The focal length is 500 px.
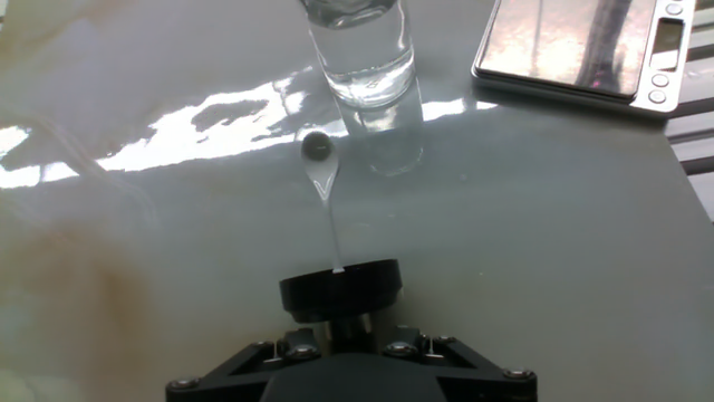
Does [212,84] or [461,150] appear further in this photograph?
[212,84]

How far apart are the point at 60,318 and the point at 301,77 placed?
0.236 m

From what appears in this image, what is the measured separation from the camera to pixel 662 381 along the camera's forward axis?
10.03 inches

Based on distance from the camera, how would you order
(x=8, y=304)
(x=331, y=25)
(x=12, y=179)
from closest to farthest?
(x=331, y=25)
(x=8, y=304)
(x=12, y=179)

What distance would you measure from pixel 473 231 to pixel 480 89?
10.6 centimetres

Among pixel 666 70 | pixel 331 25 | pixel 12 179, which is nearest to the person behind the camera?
pixel 331 25

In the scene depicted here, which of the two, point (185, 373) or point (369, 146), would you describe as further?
point (369, 146)

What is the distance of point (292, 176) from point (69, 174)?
18.0cm

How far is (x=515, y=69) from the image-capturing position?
13.17 inches

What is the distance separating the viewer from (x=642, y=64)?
320 millimetres

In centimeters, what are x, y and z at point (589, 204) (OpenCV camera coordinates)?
(13.7, 0.5, 30.2)

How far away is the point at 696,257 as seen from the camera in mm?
278

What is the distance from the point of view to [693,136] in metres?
0.310

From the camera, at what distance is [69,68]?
1.448 feet

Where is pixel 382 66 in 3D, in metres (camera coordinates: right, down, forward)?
(0.014, -0.084, 0.326)

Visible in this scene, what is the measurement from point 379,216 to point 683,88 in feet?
0.693

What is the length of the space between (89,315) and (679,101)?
0.405 metres

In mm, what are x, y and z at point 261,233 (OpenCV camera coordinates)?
(-66, 25, 334)

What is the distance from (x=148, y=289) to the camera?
332 millimetres

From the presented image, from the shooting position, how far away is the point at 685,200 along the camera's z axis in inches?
11.51

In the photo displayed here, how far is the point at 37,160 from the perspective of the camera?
0.401 m

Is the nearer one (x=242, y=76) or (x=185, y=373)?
(x=185, y=373)

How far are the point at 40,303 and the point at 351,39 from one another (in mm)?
272
